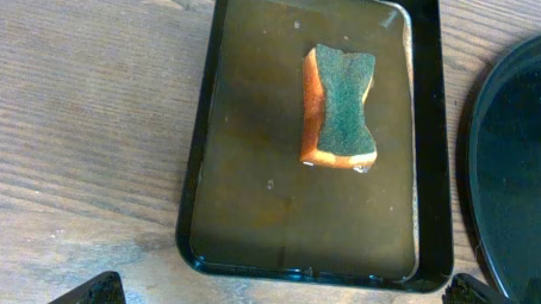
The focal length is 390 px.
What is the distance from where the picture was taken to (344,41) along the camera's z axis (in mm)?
341

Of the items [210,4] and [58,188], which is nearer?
[58,188]

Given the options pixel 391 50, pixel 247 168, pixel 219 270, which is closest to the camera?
pixel 219 270

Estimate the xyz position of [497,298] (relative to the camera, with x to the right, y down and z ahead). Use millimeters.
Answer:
(46, 30, 76)

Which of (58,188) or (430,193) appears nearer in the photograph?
(58,188)

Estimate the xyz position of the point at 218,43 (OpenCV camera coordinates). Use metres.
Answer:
(-0.041, -0.087, 0.313)

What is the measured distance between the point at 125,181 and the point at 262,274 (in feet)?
0.38

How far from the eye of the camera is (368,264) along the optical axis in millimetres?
283

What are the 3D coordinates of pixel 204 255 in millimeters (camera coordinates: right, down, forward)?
(-45, 71, 265)

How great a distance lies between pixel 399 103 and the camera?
0.33 m

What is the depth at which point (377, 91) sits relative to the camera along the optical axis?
0.33 m

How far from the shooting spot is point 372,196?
0.986ft

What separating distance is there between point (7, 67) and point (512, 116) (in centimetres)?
41.9

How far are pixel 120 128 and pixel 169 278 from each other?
0.372 feet

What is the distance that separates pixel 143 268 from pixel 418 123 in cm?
24.1

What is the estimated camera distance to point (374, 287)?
0.26m

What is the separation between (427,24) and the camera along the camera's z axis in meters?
0.34

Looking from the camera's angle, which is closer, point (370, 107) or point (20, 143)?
point (20, 143)

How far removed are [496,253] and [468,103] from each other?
136 millimetres

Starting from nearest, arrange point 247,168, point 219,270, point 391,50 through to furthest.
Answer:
point 219,270 → point 247,168 → point 391,50

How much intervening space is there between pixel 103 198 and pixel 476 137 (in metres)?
0.29

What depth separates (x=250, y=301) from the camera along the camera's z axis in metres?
0.27

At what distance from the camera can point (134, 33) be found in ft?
1.02
